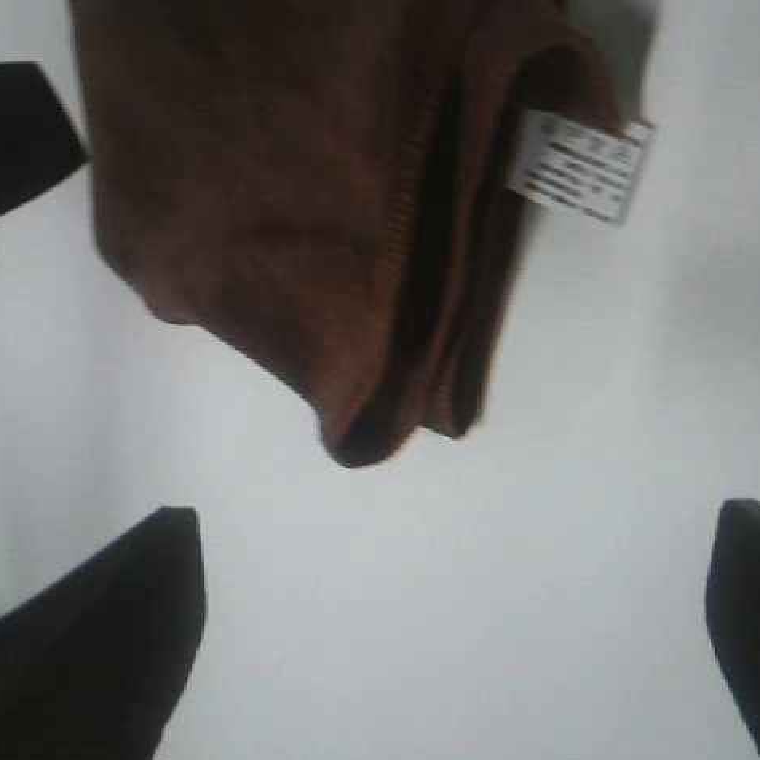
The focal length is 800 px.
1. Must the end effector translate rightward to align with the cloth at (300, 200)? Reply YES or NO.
NO
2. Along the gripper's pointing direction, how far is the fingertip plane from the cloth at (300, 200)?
about 11.4 centimeters
